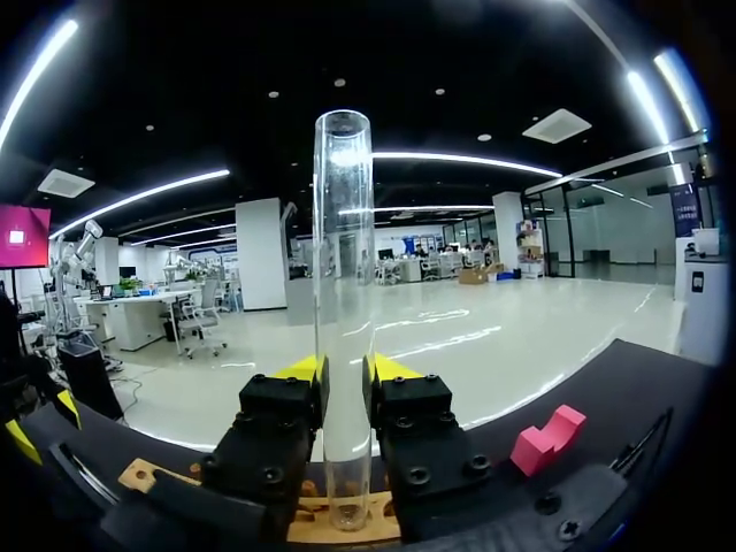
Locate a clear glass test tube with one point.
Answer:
[343,289]

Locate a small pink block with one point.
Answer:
[546,439]

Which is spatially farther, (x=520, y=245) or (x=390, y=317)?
(x=520, y=245)

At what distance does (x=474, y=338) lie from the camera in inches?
94.76

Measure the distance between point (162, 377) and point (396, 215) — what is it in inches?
195.45

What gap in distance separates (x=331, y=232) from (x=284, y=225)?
5.19m

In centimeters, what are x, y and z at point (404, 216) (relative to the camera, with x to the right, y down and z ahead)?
(111.5, -112.1, 517.8)

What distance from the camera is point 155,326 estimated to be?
270.5 centimetres

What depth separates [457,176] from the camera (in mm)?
4588

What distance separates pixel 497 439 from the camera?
18.8cm

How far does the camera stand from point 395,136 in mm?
3219

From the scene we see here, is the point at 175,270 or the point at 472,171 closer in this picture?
the point at 175,270

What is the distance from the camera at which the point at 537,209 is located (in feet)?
15.30

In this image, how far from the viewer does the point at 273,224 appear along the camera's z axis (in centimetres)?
472.0

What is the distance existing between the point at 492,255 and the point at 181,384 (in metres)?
6.38

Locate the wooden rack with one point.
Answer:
[335,523]

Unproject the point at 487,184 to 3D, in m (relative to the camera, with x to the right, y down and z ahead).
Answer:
(3.195, -1.994, 4.942)

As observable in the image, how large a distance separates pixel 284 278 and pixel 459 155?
402.8 cm

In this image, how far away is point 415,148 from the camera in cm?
351.0

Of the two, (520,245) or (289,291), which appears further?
(520,245)
